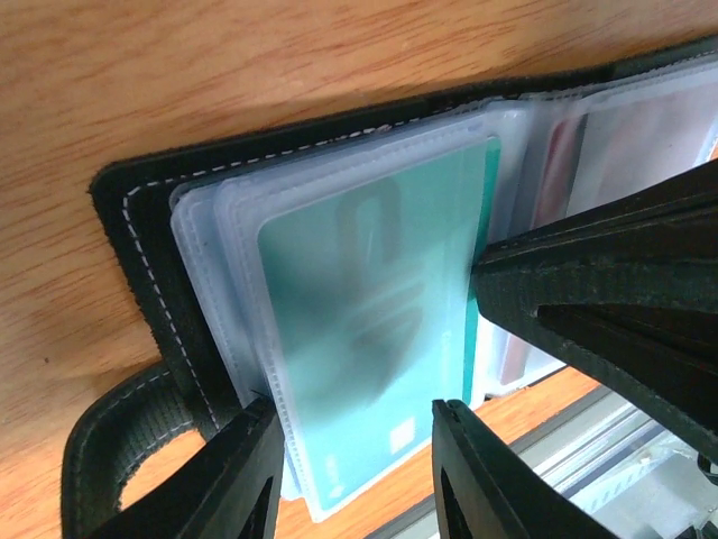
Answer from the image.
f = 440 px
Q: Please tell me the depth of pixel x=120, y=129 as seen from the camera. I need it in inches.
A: 2.5 inches
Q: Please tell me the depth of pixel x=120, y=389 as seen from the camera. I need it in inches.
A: 3.3 inches
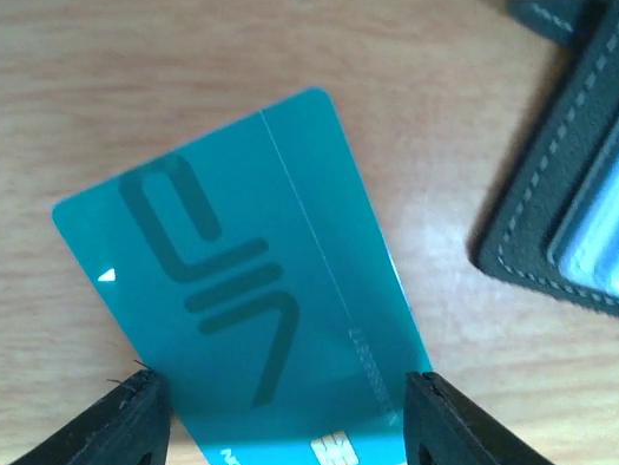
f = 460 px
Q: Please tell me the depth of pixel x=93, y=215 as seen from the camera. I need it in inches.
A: 3.1 inches
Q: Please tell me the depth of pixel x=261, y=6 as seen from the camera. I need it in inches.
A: 2.8 inches
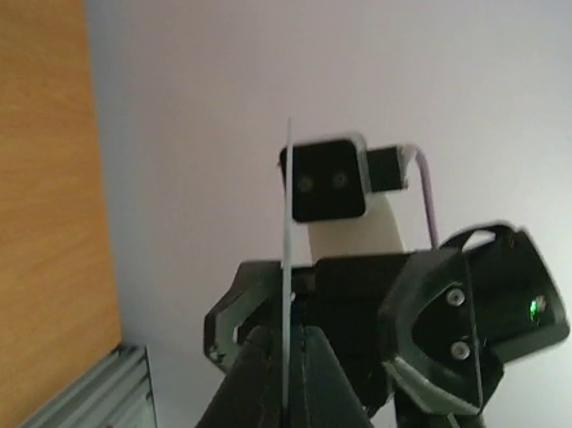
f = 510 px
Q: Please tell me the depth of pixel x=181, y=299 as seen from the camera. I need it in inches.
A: 29.8 inches
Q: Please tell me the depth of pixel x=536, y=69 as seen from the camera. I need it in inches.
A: 24.6 inches
